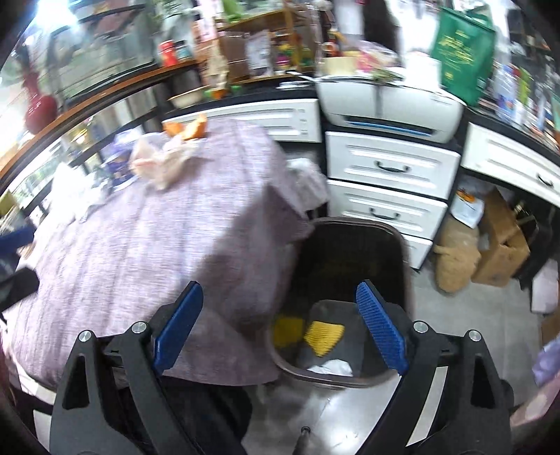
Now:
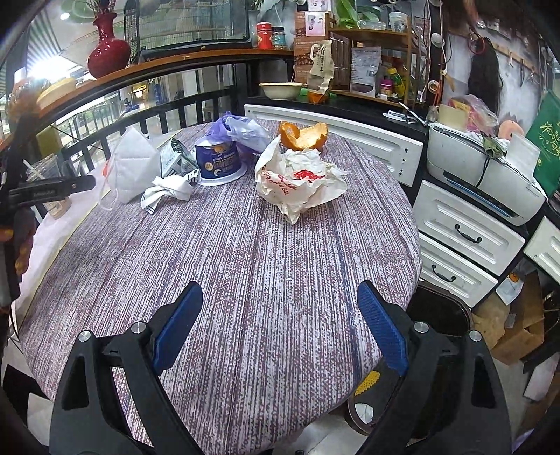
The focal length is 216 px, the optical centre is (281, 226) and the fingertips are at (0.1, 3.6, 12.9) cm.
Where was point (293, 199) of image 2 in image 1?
[157, 172]
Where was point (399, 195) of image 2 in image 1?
[262, 142]
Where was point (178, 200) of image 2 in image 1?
[99, 205]
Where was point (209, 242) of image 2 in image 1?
[112, 223]
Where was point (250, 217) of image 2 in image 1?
[139, 198]
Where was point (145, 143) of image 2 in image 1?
[75, 175]
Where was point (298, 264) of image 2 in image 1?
[159, 214]
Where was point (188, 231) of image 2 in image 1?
[102, 222]
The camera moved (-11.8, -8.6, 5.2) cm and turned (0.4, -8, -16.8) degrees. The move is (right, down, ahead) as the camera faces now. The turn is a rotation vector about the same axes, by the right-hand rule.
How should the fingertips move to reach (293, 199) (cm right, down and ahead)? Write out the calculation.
Same point in image 1: (157, 172)
Lens distortion: too large to triangulate
Depth by eye ≈ 21.9 cm
Right of the camera = (x − centre x) × depth / focal length = (293 − 281) × 21.9 / 216 = 1.2 cm
Down from the camera = (y − centre y) × depth / focal length = (199 − 226) × 21.9 / 216 = -2.7 cm
Offset = (right, down, depth) − fingertips = (1.2, -2.7, 21.9) − (0.1, 3.6, 12.9) = (1.1, -6.3, 9.0) cm
Between the fingers? no
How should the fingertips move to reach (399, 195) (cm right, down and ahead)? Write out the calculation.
Same point in image 1: (262, 142)
Lens distortion: too large to triangulate
Depth by eye ≈ 27.9 cm
Right of the camera ≈ 17.3 cm
Down from the camera ≈ -4.6 cm
Offset = (right, down, depth) − fingertips = (17.3, -4.6, 27.9) − (0.1, 3.6, 12.9) = (17.2, -8.2, 15.0) cm
Between the fingers? no
